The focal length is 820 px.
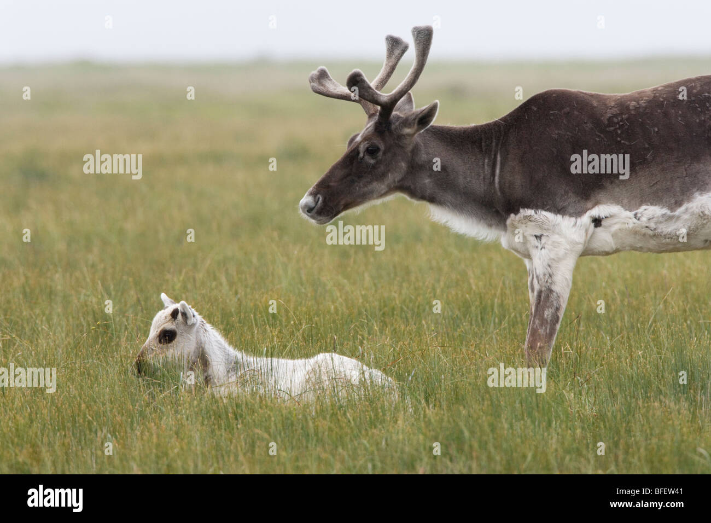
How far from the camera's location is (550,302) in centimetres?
687

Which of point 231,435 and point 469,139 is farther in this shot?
point 469,139

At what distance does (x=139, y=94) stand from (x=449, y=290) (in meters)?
42.8

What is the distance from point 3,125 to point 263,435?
27.7m

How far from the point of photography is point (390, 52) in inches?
308

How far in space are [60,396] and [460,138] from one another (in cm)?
411

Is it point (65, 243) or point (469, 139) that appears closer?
point (469, 139)

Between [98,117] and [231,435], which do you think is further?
[98,117]

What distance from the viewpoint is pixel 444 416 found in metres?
5.70

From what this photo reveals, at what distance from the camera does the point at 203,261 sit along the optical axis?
11422mm

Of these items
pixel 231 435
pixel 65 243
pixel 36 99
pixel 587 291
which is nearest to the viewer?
pixel 231 435

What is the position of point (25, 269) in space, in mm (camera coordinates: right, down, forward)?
(-4276, 103, 10695)

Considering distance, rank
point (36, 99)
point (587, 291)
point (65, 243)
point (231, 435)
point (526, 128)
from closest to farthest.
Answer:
point (231, 435), point (526, 128), point (587, 291), point (65, 243), point (36, 99)

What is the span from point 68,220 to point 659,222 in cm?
1003

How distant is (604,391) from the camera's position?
6125 millimetres

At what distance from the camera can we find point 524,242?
7090mm

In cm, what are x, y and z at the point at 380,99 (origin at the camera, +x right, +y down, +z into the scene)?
(21, -138, 706)

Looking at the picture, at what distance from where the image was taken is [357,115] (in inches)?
1350

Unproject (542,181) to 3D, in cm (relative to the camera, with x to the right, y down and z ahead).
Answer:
(159, -68, 699)

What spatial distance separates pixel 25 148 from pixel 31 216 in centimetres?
868

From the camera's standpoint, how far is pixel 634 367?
6.51 metres

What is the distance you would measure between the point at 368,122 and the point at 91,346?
11.0ft

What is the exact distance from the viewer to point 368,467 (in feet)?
16.9
